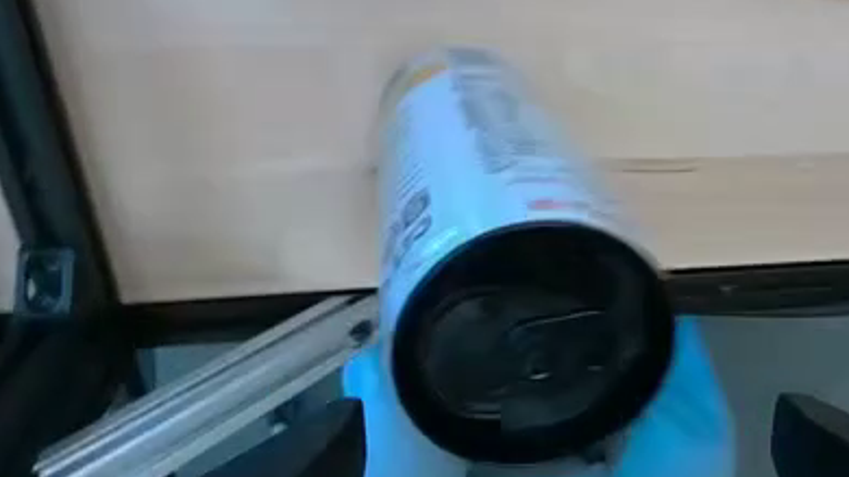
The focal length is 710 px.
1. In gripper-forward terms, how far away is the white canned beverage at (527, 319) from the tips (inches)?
1.3 in in the pointing direction.
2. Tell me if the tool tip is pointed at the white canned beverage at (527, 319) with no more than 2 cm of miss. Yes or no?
yes
